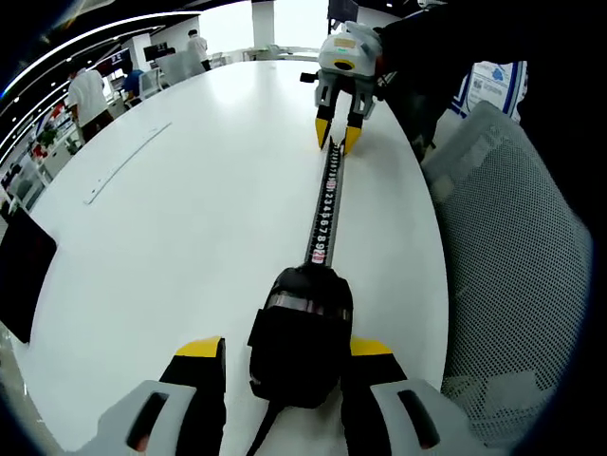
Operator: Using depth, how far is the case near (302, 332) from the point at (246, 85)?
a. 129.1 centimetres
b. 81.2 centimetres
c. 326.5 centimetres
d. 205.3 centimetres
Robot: b. 81.2 centimetres
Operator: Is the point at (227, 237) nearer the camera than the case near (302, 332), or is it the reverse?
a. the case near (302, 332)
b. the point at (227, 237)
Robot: a. the case near (302, 332)
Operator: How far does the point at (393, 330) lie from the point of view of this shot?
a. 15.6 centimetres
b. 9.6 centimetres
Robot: a. 15.6 centimetres
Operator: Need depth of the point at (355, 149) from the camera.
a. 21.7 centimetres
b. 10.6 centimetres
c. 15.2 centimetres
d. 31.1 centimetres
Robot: d. 31.1 centimetres
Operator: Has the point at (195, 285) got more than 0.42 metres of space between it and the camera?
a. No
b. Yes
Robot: a. No
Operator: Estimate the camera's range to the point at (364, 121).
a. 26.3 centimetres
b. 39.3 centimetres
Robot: b. 39.3 centimetres
